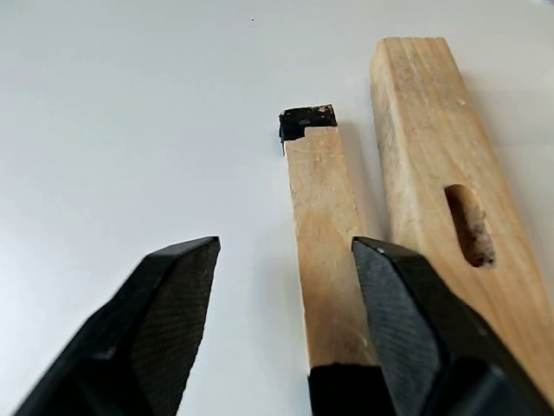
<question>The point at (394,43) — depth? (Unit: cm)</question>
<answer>The point at (394,43) sits about 14.4cm away.</answer>
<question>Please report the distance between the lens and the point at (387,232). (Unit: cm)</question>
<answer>The camera is 12.4cm from the point at (387,232).</answer>
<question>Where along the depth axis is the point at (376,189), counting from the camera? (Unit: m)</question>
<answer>Around 0.133m.</answer>
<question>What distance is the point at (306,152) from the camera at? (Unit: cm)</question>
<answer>It's roughly 12.5cm from the lens.</answer>
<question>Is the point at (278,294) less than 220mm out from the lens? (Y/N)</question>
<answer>Y</answer>
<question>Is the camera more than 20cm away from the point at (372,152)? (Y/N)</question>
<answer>N</answer>
